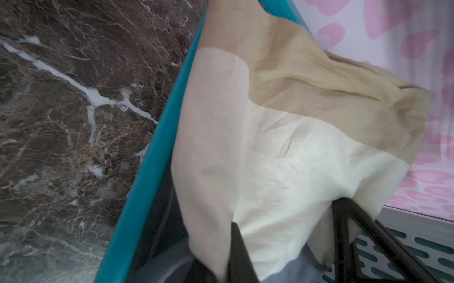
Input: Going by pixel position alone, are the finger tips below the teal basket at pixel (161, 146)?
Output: Yes.
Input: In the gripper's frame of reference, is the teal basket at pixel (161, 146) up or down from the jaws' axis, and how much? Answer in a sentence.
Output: In the gripper's own frame, the teal basket's up/down displacement from the approach line is 4.4 cm up.
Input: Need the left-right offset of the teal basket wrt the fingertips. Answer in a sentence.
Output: To line the gripper up with the teal basket, it needs to move 3.5 cm left.
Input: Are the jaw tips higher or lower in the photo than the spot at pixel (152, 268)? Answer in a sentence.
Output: The jaw tips are higher in the photo.
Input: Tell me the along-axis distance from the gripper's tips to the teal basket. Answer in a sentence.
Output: The forward offset of the teal basket from the gripper's fingertips along the tool axis is 1.8 cm.
